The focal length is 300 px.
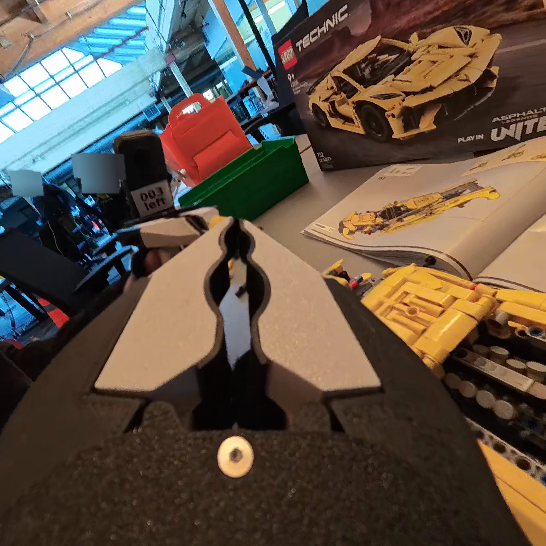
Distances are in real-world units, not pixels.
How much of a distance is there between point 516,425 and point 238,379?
197 millimetres

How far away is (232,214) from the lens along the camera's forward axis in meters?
0.618

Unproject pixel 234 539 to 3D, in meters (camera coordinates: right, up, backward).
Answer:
(-0.006, -0.037, -0.044)

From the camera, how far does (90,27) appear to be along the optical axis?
3655 millimetres

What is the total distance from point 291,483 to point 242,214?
23.78 inches

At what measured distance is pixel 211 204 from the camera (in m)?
0.590

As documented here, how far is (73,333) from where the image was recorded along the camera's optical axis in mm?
321

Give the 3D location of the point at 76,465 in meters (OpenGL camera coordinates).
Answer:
(-0.033, -0.031, -0.048)

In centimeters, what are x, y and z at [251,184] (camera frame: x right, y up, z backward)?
(-4.9, 18.8, -60.4)

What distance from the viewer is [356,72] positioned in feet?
1.486

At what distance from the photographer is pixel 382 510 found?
0.159 feet

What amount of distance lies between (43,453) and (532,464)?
0.563 feet

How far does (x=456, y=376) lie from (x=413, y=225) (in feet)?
0.639

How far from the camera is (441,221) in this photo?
0.986 feet

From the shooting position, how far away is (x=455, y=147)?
1.408 feet

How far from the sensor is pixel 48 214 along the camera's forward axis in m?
3.008
